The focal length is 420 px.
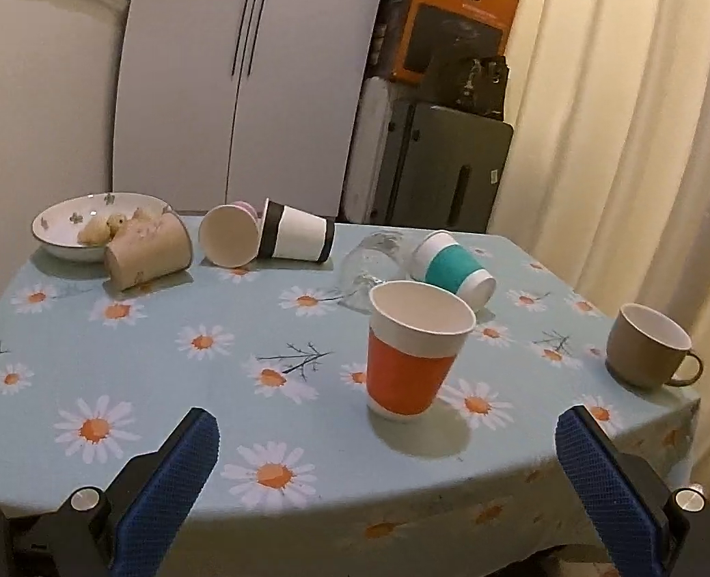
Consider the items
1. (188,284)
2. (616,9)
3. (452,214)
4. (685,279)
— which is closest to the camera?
(188,284)

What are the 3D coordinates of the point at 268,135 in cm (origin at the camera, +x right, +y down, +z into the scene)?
(-36.5, -62.9, 163.8)

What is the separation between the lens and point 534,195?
1.353m

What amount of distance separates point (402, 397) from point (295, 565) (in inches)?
6.01

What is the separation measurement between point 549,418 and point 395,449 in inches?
6.06

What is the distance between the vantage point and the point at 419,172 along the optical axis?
4.449 feet

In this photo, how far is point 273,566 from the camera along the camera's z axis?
0.834ft

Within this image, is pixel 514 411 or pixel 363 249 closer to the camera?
pixel 514 411

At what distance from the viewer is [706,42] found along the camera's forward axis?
2.092 ft

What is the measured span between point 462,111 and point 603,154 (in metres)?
0.478

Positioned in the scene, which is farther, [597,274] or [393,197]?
[393,197]

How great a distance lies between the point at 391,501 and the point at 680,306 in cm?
91.2

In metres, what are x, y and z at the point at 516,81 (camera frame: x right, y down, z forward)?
(0.588, -0.779, 1.354)

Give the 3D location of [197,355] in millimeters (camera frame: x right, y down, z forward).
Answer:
(-137, 57, 345)

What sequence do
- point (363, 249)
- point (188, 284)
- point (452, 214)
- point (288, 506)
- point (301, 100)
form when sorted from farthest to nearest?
point (301, 100) → point (452, 214) → point (363, 249) → point (188, 284) → point (288, 506)

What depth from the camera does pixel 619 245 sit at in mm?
1009

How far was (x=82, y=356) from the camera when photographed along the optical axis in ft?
1.008

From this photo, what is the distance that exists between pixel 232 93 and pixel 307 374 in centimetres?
150.8

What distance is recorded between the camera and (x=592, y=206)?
3.652ft

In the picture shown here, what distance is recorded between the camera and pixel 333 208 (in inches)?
74.34

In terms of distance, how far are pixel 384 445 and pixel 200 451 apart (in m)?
0.214

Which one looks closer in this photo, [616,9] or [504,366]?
[504,366]

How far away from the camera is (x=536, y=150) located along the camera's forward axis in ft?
4.298
